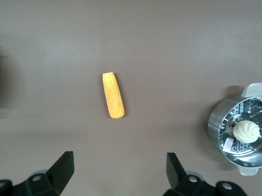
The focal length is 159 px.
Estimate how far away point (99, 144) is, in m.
0.578
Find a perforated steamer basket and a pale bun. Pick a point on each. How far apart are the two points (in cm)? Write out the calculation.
Perforated steamer basket: pixel (217, 126), depth ≈ 50.9 cm
Pale bun: pixel (245, 130), depth ≈ 52.8 cm
Offset across the image ≈ 10.9 cm
Depth offset = 52.8 − 50.9 = 1.9 cm
Straight-line distance = √(offset across the image² + depth offset²) = √(10.9² + 1.9²) = 11.1 cm
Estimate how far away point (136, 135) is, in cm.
57.3
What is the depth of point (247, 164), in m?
0.547
